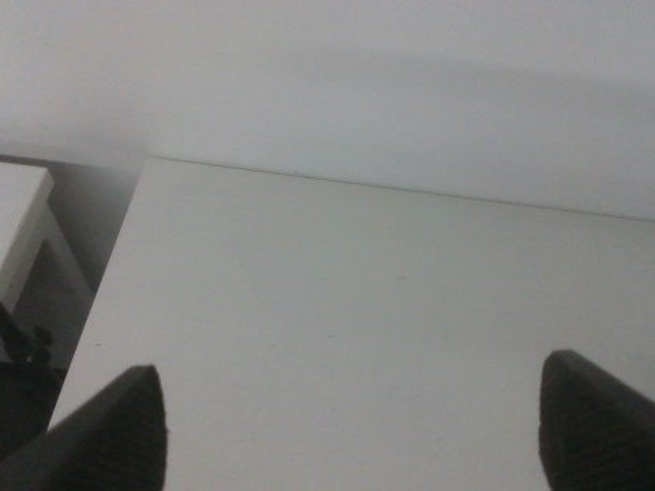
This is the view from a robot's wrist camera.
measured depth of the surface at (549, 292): 62.5 centimeters.
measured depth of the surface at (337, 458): 51.7 centimeters.
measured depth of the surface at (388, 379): 55.9 centimeters.
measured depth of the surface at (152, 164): 69.6 centimeters.
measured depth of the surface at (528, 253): 65.2 centimeters.
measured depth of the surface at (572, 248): 65.9 centimeters.
